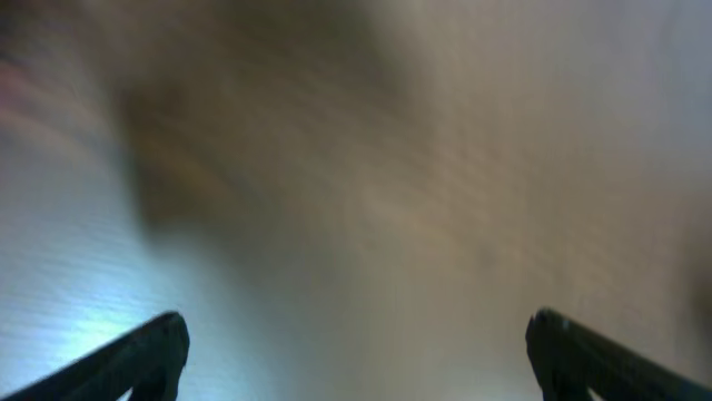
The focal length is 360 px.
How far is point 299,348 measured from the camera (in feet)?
0.647

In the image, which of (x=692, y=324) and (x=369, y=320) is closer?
(x=369, y=320)

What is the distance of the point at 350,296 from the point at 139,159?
0.417 ft

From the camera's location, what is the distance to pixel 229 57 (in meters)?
0.166

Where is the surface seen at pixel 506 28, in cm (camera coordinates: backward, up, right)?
(-23.4, 11.3, 9.6)

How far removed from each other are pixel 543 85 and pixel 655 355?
31.8cm

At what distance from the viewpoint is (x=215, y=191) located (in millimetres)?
170

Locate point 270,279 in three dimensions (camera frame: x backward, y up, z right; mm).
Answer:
(-186, -40, -46)

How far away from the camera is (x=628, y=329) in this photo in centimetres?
33.8

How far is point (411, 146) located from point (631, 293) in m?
0.281

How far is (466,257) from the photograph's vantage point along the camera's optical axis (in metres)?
0.242

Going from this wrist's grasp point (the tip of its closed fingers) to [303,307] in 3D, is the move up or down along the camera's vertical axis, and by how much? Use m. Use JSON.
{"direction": "down", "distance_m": 0.024}

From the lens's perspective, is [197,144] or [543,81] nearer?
[197,144]

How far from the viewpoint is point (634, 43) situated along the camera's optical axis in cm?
29.4

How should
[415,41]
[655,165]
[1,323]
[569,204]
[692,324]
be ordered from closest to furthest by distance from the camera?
1. [1,323]
2. [415,41]
3. [569,204]
4. [655,165]
5. [692,324]

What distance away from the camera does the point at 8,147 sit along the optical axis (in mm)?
137

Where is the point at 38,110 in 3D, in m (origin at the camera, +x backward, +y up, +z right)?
(-0.139, 0.035, -0.125)

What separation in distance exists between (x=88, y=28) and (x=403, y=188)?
0.538 ft

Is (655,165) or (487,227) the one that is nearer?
(487,227)

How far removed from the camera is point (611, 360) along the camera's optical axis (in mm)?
68

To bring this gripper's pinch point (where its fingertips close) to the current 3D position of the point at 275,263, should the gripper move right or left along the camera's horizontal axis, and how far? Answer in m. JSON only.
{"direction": "left", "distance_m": 0.042}

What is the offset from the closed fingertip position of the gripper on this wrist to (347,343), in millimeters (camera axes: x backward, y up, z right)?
(-114, -49, -6)

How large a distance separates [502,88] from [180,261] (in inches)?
8.56

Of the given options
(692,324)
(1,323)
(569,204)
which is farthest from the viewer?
(692,324)

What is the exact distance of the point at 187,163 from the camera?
16.3 centimetres

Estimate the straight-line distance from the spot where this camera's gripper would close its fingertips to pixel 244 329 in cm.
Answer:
11.0

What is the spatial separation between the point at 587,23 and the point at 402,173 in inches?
7.67
